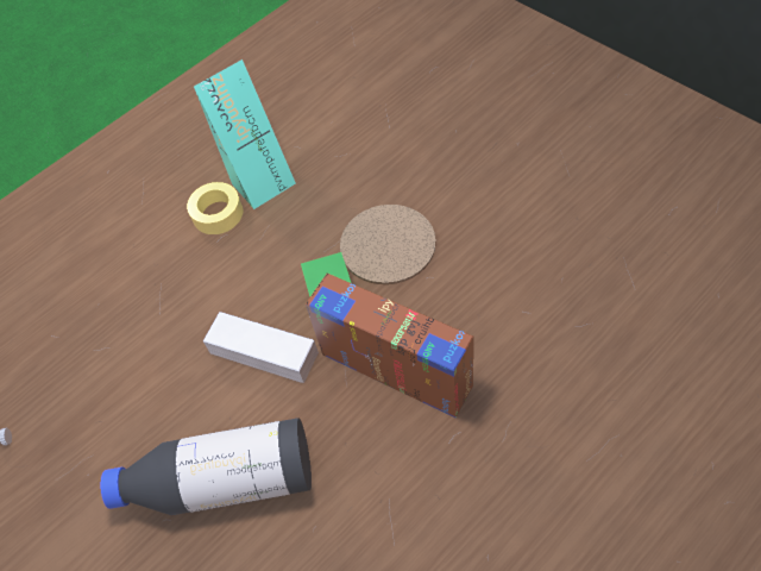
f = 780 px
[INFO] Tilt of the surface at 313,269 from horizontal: 0 degrees
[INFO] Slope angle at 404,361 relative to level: 90 degrees
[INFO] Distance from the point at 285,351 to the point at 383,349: 10.2 cm
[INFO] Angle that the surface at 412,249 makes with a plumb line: 90 degrees
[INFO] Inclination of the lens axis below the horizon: 57 degrees
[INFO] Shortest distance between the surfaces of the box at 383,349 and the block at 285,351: 0.4 cm
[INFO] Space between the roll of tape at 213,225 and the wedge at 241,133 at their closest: 0.6 cm
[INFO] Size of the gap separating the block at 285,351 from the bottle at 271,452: 4.7 cm
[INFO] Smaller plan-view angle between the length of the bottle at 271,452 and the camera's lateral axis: 9 degrees
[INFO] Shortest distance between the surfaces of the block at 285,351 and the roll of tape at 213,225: 10.7 cm
